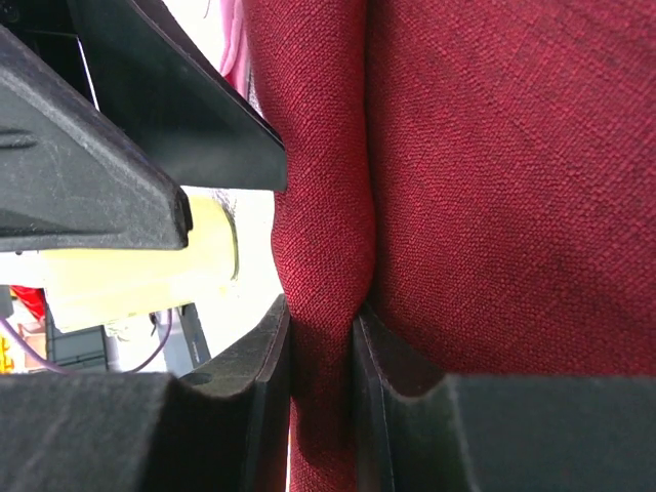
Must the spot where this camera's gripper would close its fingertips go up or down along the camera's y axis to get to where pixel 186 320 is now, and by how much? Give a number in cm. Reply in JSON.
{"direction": "down", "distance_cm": 7.3}

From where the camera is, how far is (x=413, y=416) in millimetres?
50

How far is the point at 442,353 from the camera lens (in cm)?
10.9

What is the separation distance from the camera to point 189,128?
0.406ft

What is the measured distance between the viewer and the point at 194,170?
0.424ft

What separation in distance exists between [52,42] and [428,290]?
14.3 centimetres

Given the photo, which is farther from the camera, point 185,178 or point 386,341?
point 185,178

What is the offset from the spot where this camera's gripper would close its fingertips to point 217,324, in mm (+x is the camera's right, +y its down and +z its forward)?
(-99, 48, 218)

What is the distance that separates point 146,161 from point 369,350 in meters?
0.064

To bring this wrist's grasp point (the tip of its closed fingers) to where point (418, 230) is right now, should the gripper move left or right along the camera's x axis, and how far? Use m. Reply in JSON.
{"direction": "right", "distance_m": 0.026}

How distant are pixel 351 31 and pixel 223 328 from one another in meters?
0.290

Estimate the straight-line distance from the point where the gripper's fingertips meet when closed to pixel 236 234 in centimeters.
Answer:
14.5

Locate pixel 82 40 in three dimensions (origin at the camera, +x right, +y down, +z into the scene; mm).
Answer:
(-79, -67, 127)

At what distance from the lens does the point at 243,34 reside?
20.0 centimetres

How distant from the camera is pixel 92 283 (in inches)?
8.93

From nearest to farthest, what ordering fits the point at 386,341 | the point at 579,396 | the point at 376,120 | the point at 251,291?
the point at 579,396 → the point at 386,341 → the point at 376,120 → the point at 251,291

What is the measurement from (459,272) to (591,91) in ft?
0.155

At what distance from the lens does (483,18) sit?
0.087 metres

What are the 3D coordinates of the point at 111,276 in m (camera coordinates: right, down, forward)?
(-0.126, 0.015, 0.232)

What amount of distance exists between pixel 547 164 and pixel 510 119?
1.3 centimetres

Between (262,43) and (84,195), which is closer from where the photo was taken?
(84,195)

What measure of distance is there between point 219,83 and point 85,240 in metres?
0.058

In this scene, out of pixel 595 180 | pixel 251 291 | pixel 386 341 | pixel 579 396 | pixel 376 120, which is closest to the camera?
pixel 579 396

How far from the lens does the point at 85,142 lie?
76 mm

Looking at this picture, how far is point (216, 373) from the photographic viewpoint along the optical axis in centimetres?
7.5

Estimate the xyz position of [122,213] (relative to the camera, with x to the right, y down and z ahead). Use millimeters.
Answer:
(-41, -7, 81)

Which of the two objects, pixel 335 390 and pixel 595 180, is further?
pixel 335 390
